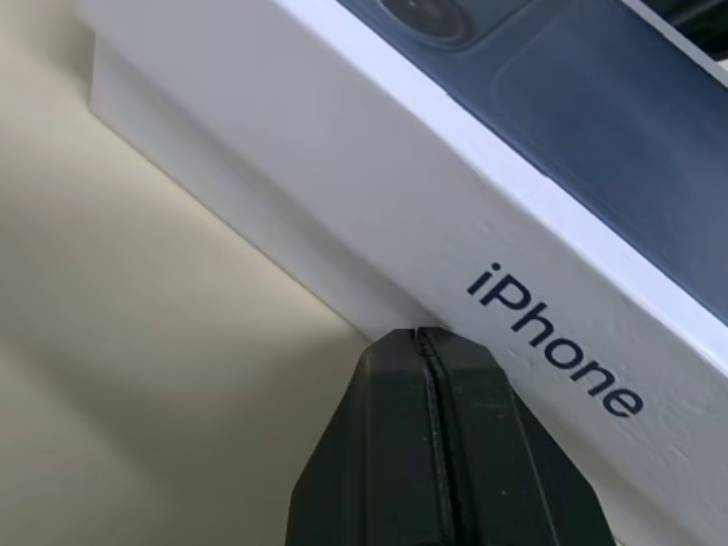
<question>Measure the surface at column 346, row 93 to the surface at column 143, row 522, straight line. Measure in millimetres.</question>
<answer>approximately 61 mm</answer>
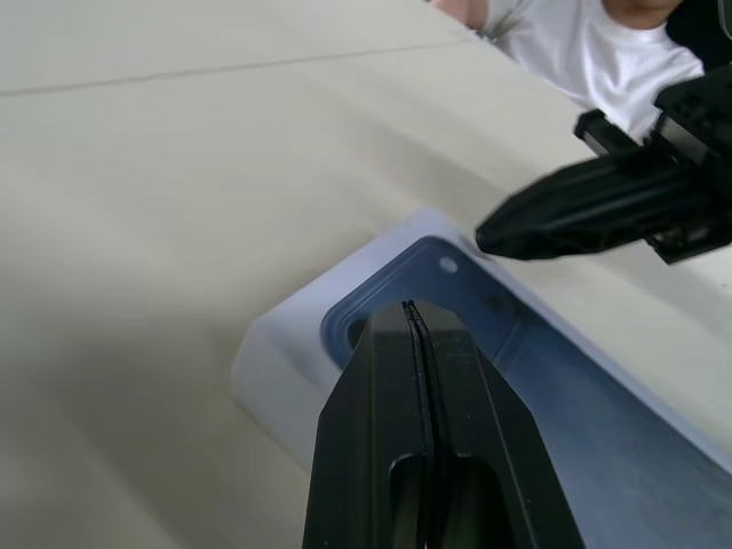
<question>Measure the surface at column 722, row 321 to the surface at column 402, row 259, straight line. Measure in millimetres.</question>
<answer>approximately 248 mm</answer>
